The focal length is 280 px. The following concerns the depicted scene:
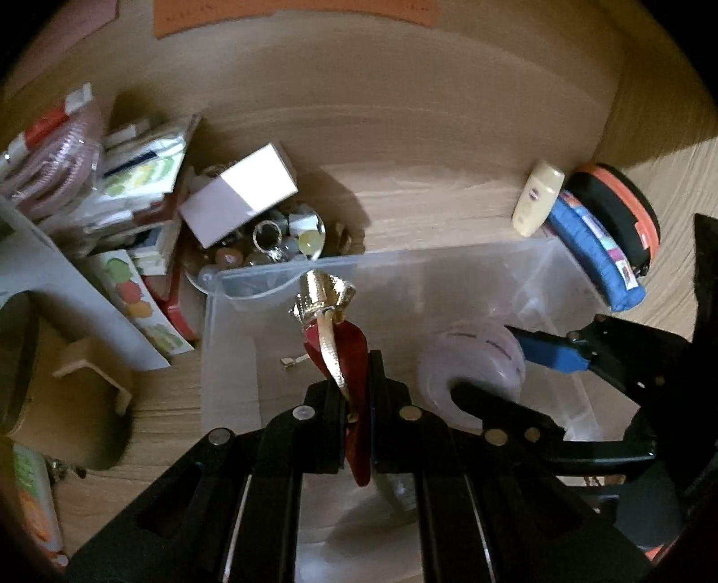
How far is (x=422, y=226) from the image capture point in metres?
0.294

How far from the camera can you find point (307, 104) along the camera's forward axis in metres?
0.172

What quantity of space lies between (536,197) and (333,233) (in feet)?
0.800

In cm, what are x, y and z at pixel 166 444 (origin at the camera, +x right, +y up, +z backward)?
(-13.5, -10.8, -13.6)

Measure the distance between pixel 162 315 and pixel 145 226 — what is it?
0.062 meters

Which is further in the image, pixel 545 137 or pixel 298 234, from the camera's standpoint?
pixel 545 137

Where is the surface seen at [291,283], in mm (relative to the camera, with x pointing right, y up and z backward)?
(-39, 4, -157)

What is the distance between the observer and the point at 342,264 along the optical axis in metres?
0.152

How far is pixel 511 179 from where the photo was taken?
0.928 feet

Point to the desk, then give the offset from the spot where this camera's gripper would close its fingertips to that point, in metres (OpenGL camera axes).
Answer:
(426,188), offset (0.072, 0.140, -0.137)

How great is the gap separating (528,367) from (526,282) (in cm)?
7.6

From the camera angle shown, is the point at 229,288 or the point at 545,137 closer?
the point at 229,288

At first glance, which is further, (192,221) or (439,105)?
(439,105)

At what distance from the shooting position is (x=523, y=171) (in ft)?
0.905

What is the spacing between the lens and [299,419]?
0.073 meters

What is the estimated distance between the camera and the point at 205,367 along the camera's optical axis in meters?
0.107

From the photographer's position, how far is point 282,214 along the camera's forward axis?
19.1 centimetres

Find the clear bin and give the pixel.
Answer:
(234, 341)

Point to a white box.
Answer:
[242, 193]

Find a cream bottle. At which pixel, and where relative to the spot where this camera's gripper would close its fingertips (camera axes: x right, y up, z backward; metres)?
(536, 197), offset (0.212, 0.144, -0.133)

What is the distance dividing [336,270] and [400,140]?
147 mm
